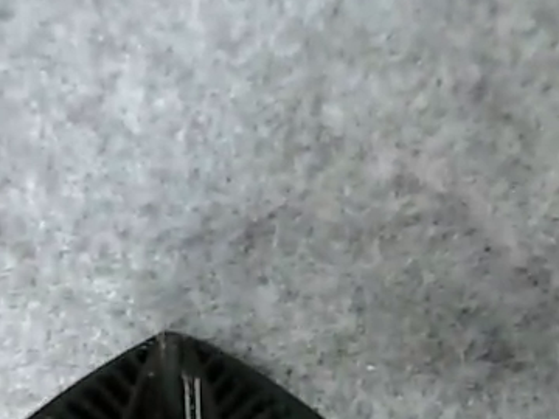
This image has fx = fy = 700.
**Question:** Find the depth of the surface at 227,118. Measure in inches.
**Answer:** 4.4 inches from the camera.

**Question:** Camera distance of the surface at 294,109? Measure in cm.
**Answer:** It's about 11.2 centimetres away.

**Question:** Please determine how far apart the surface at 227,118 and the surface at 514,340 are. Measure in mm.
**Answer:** About 62 millimetres apart.

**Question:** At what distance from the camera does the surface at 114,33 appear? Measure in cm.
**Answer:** 10.7 centimetres, roughly.

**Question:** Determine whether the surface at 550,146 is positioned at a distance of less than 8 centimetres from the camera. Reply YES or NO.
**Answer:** NO

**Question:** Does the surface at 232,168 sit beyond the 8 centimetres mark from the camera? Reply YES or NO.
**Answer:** YES

